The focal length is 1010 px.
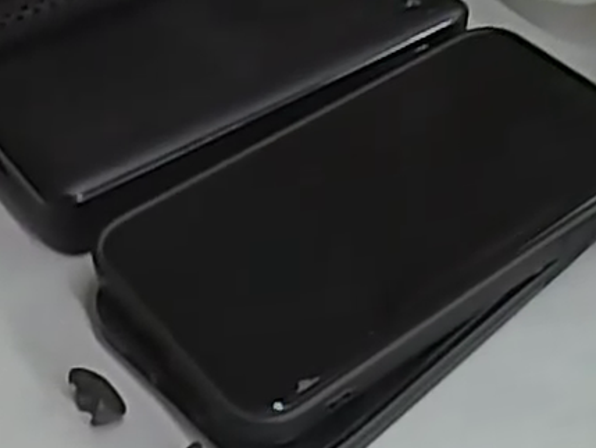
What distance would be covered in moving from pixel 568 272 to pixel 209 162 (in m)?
0.11

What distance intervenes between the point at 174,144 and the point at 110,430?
3.33 inches

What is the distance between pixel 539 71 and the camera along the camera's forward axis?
30.8 centimetres

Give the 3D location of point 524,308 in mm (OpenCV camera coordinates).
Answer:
(61, 23, 274)

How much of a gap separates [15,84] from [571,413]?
0.608 feet

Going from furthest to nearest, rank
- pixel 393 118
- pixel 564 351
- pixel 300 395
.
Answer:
1. pixel 393 118
2. pixel 564 351
3. pixel 300 395

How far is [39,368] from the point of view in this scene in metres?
0.26

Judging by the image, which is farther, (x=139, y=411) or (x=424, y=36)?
(x=424, y=36)

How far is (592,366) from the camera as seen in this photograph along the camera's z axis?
26.6 centimetres

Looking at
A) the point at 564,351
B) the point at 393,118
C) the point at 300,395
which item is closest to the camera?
the point at 300,395

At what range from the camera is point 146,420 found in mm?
250

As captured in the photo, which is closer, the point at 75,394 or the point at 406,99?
the point at 75,394

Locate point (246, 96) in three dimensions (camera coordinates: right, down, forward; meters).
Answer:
(-0.015, -0.038, 0.303)

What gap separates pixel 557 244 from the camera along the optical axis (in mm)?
264

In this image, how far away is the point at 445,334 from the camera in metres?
0.25

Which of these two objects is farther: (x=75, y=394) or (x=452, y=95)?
(x=452, y=95)

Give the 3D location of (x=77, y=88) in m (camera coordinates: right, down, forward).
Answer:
(-0.066, -0.041, 0.304)

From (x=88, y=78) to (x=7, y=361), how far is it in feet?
0.30

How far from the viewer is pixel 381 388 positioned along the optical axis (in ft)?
0.79

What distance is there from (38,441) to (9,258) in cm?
6.2

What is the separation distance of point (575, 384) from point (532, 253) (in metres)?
0.04

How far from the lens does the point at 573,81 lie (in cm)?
30.4

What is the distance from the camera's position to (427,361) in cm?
25.1
